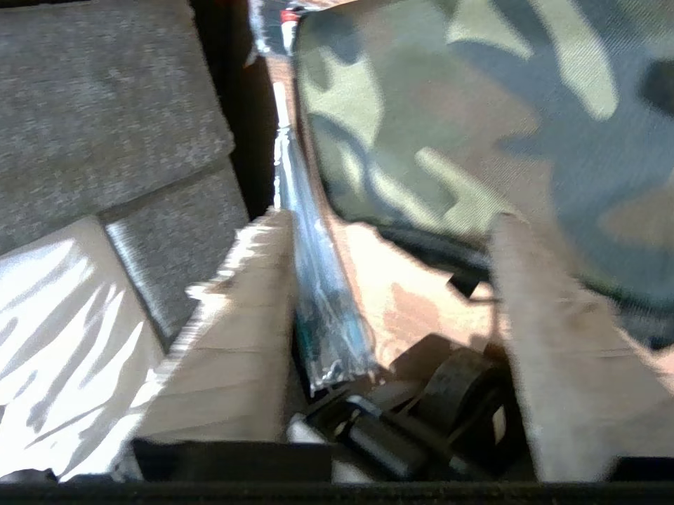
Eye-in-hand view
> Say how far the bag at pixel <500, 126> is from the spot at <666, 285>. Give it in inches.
5.1
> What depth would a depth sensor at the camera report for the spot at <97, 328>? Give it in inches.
27.1
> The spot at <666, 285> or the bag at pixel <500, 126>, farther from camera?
bag at pixel <500, 126>
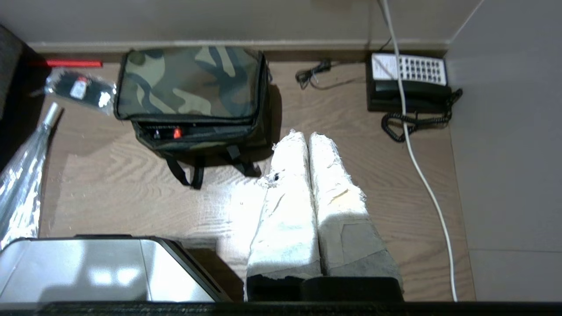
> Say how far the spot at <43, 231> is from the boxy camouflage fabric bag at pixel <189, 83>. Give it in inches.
21.4
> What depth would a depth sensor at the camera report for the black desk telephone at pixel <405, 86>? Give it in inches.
28.5
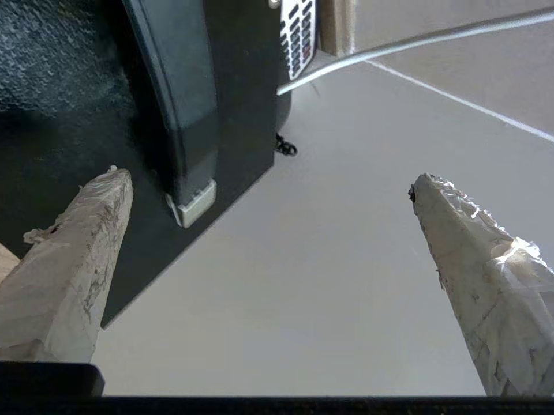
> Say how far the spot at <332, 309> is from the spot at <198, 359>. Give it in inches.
6.6
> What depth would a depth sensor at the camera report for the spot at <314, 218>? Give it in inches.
18.1
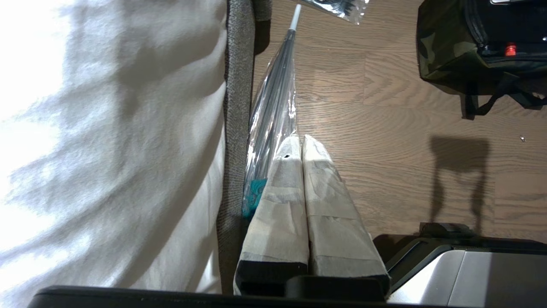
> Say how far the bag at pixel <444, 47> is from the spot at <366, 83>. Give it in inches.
6.6
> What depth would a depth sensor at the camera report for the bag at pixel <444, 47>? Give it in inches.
22.5
